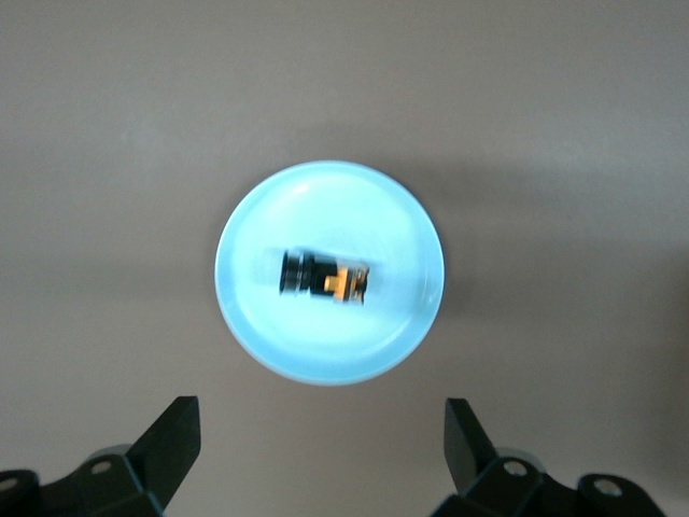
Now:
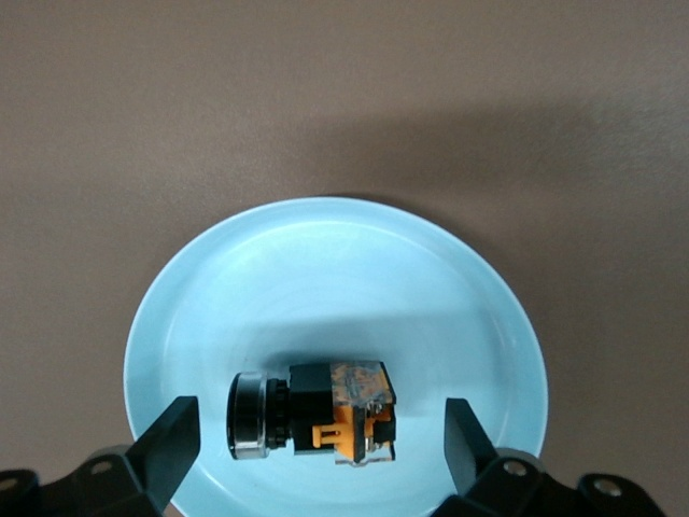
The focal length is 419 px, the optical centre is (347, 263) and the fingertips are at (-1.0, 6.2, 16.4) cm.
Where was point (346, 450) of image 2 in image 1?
[339, 295]
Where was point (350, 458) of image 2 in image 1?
[341, 300]
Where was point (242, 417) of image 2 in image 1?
[290, 269]
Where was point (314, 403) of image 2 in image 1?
[327, 267]
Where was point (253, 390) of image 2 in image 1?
[296, 257]
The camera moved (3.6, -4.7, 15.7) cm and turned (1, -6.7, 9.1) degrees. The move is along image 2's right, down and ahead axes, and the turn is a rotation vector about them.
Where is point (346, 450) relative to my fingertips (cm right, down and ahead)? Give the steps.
Match in image 1: (339, 295)
Lens distortion: small
With the camera's turn undone = (339, 295) rotated by (-1, 6.7, -9.1) degrees = (394, 299)
Disparity in y = 299 - 450 = -151 px
Pixels from centre = 299 - 263 = 36 px
Depth = (focal length * move down - pixels from centre * move ahead) / disparity = (419 * (-4.7) - 36 * 15.7) / (-151) = (-1969.3 - 565.2) / (-151) = -2534.5 / (-151) = 16.8 cm
Right of the camera = (x - centre x) * depth / focal length = (346 - 347) * 16.8 / 419 = 0.0 cm
Down from the camera = (y - centre y) * depth / focal length = (450 - 263) * 16.8 / 419 = 7.5 cm
Offset = (right, down, depth) - fingertips = (0.0, 7.5, 16.8) - (-1.0, 6.2, 16.4) = (1.0, 1.3, 0.4) cm
Would the fingertips close on that exact spot? maybe
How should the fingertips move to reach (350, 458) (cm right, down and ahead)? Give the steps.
Match in image 1: (341, 300)
Lens distortion: small
With the camera's turn undone = (341, 300) rotated by (-1, 6.7, -9.1) degrees = (397, 304)
Disparity in y = 304 - 458 = -154 px
Pixels from centre = 304 - 263 = 41 px
Depth = (focal length * move down - pixels from centre * move ahead) / disparity = (419 * (-4.7) - 41 * 15.7) / (-154) = (-1969.3 - 643.7) / (-154) = -2613 / (-154) = 17.0 cm
Right of the camera = (x - centre x) * depth / focal length = (350 - 347) * 17.0 / 419 = 0.1 cm
Down from the camera = (y - centre y) * depth / focal length = (458 - 263) * 17.0 / 419 = 7.9 cm
Offset = (right, down, depth) - fingertips = (0.1, 7.9, 17.0) - (-1.0, 6.2, 16.4) = (1.1, 1.7, 0.6) cm
Would the fingertips close on that exact spot? maybe
